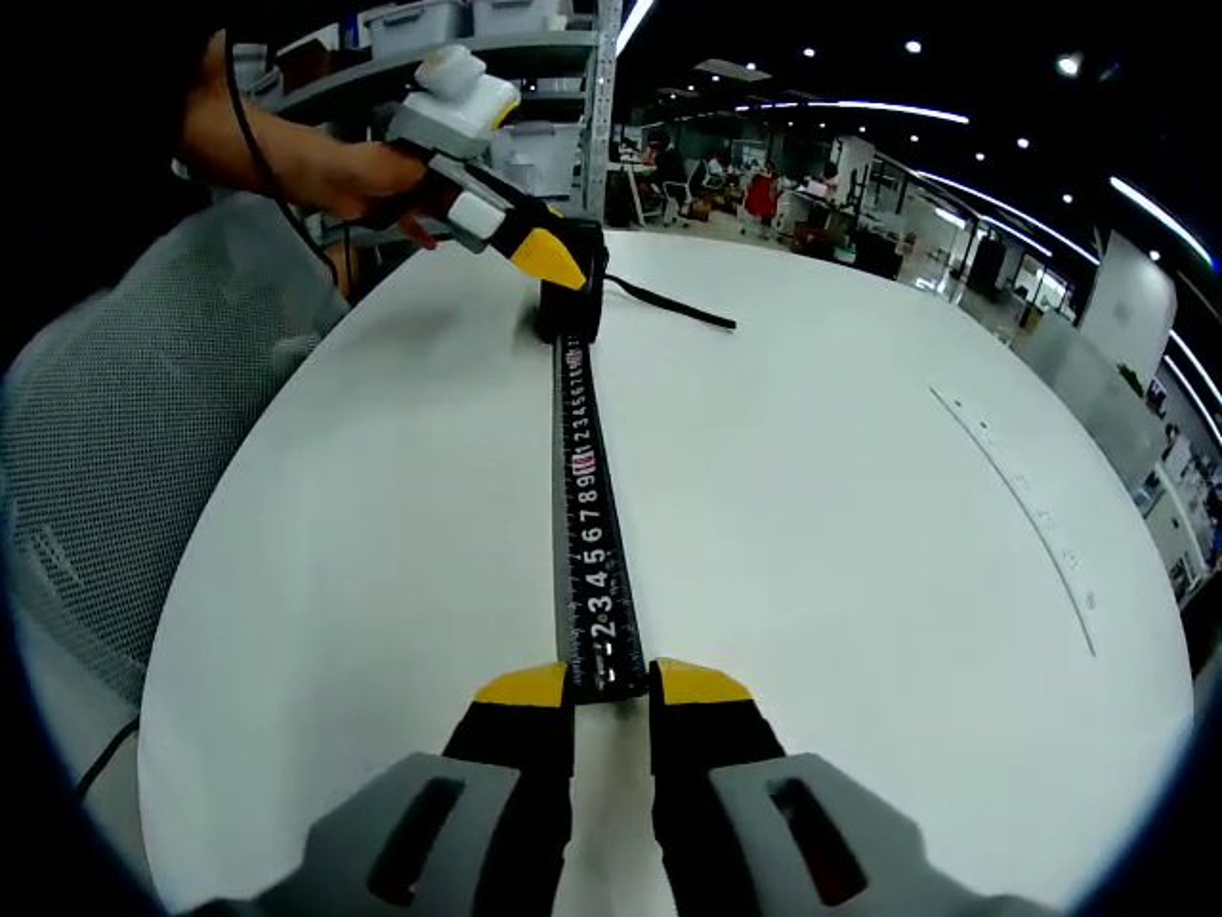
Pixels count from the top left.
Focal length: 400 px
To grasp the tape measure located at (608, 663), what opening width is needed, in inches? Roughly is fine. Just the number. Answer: 1
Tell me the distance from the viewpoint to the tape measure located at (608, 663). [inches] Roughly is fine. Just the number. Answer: 5
